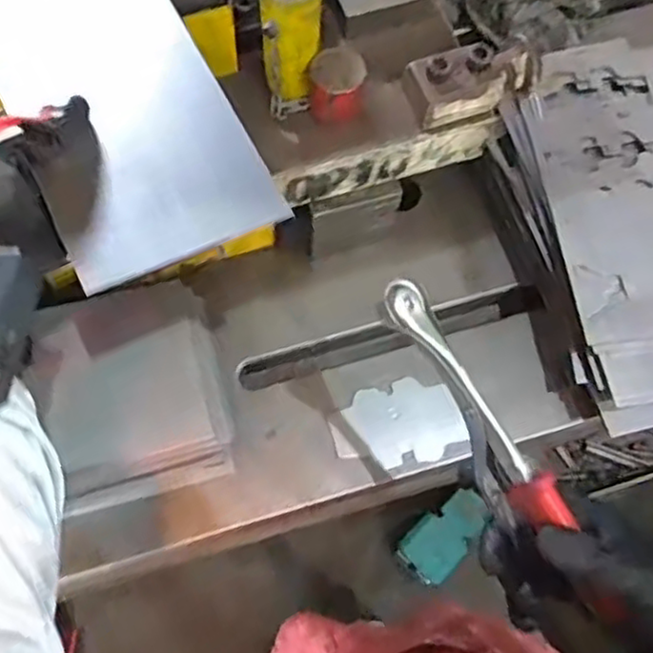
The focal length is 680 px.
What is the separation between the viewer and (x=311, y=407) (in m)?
0.563

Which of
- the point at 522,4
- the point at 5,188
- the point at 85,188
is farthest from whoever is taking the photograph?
the point at 522,4

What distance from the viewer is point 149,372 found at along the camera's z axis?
0.483m

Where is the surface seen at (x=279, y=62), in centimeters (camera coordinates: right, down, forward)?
(-3.3, -18.7, 48.0)

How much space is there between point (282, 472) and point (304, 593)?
950mm

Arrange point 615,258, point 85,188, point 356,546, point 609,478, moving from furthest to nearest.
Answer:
point 356,546 → point 609,478 → point 615,258 → point 85,188

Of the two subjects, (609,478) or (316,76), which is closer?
(316,76)

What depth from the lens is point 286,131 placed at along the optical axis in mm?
514

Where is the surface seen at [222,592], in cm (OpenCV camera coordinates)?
(-21.6, 54.9, 140.6)

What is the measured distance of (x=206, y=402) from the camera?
0.483m

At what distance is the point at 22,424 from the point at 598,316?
420mm

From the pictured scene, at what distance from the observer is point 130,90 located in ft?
1.307

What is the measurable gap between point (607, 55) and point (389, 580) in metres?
1.042

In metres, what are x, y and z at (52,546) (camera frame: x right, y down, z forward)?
(-0.133, 0.107, 0.326)

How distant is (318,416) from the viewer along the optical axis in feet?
1.843

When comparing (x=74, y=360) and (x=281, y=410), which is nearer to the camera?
(x=74, y=360)

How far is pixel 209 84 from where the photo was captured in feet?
1.318

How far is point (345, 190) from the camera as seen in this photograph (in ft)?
1.764

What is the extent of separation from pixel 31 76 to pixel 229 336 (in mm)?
257

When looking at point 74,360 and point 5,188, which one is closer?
point 5,188

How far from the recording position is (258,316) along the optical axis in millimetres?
588

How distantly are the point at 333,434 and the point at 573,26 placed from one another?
1.577 ft

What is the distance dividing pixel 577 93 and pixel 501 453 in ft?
1.264
